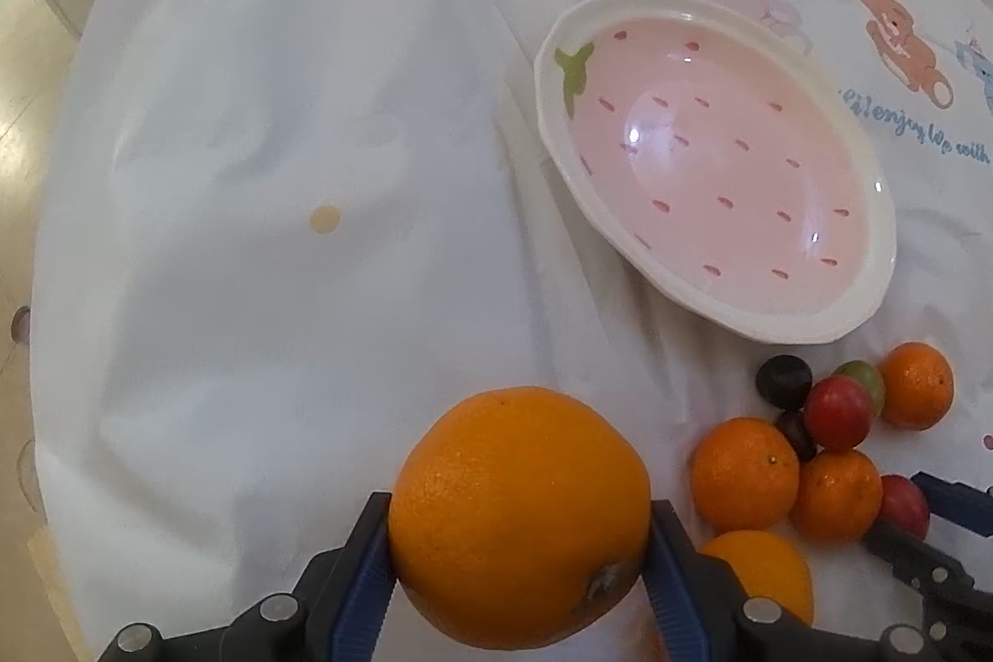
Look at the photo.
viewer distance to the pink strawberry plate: 22.7cm
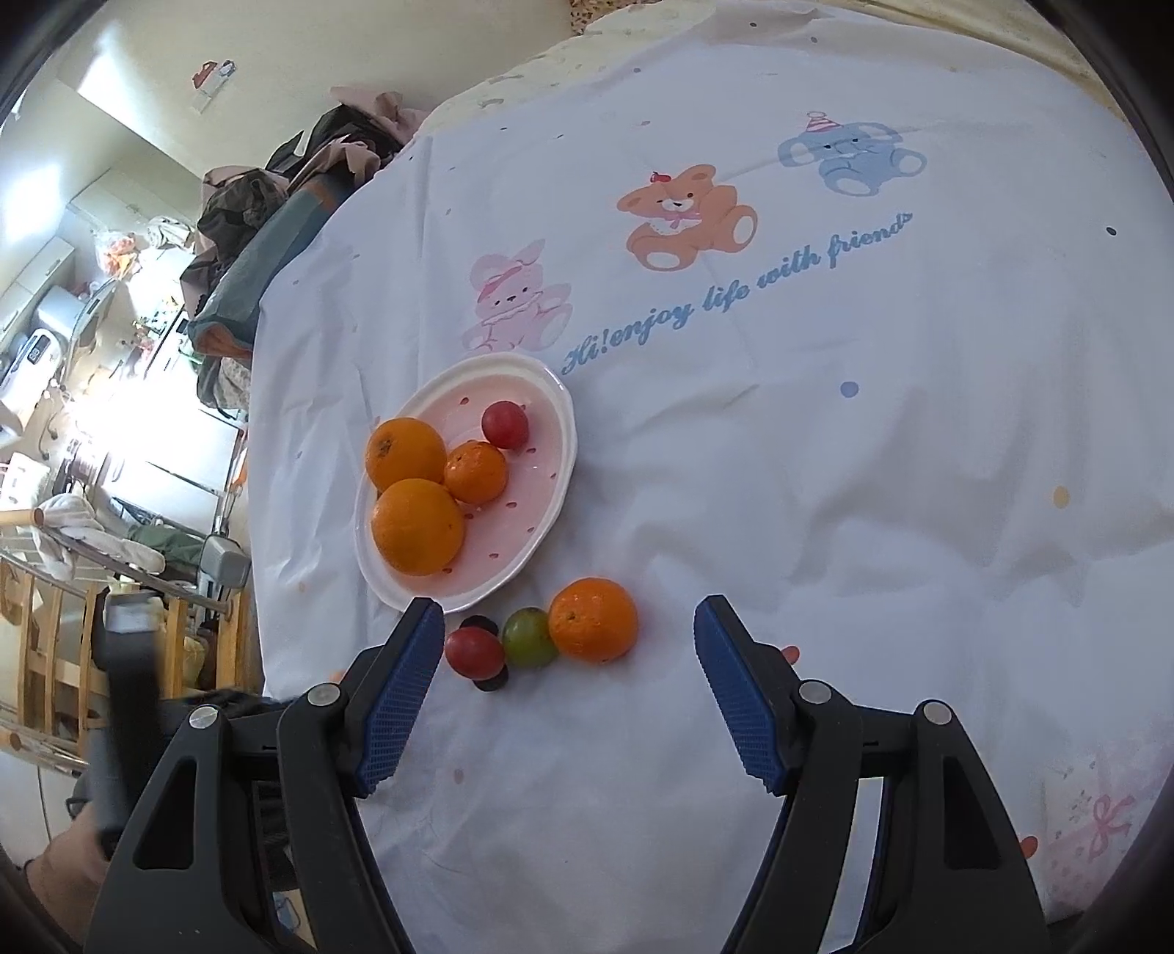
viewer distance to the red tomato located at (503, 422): 30.2cm
